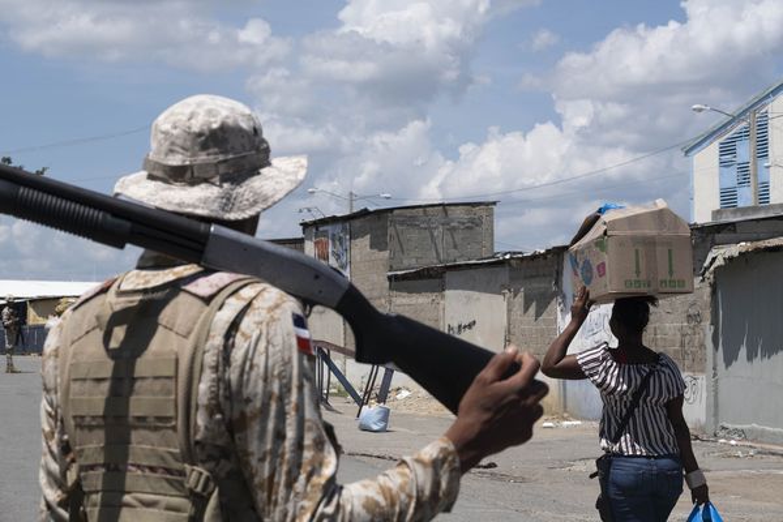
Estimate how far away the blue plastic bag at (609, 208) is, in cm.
739.6
